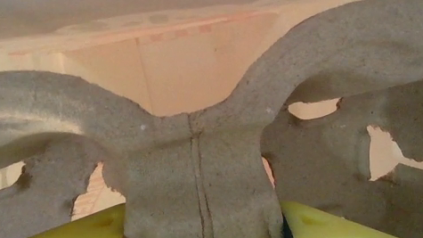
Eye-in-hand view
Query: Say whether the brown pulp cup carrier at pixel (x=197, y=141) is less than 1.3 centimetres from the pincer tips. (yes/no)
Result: no
